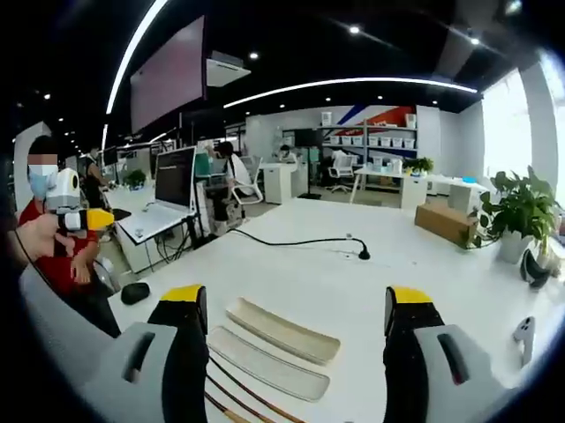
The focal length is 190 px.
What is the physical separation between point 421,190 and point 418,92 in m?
3.894

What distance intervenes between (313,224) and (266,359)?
2.116 feet

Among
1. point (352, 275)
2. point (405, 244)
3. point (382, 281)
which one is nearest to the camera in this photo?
point (382, 281)

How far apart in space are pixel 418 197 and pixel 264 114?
5649 millimetres

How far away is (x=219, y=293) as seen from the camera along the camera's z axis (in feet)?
1.334

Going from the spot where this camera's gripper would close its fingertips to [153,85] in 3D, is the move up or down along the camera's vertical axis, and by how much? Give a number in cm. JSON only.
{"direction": "up", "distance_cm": 57.5}

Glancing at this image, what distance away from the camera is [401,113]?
14.815ft

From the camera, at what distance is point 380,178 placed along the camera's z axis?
4.723m

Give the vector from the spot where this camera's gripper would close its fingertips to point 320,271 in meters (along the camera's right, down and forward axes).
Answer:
(0.070, 0.127, 0.365)

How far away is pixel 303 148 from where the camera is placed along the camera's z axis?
463.8 cm

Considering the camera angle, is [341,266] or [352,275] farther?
[341,266]

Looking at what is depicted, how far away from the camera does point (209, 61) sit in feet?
7.253

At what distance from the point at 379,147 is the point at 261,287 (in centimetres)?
558.6

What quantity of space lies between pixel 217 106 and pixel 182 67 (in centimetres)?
180.4

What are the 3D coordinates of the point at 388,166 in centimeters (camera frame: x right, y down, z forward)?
(179.9, -74.5, 308.0)

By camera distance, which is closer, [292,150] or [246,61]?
[246,61]

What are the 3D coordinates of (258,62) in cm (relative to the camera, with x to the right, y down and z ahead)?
(-72.3, -311.5, 310.0)

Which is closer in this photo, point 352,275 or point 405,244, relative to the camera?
point 352,275

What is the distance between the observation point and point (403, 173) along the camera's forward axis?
285.5cm

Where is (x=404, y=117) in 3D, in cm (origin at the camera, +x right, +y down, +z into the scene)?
(344.8, -270.9, 447.5)

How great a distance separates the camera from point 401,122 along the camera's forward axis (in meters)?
4.586

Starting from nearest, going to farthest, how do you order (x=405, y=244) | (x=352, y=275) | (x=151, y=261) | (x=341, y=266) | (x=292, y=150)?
1. (x=352, y=275)
2. (x=341, y=266)
3. (x=405, y=244)
4. (x=151, y=261)
5. (x=292, y=150)

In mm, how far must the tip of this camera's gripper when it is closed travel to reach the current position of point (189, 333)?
89

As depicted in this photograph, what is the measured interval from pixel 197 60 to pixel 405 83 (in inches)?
217.36

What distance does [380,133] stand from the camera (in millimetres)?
4988

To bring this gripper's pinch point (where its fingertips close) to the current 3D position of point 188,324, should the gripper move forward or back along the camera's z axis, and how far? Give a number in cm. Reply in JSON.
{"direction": "back", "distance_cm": 6.5}

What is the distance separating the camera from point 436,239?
23.51 inches
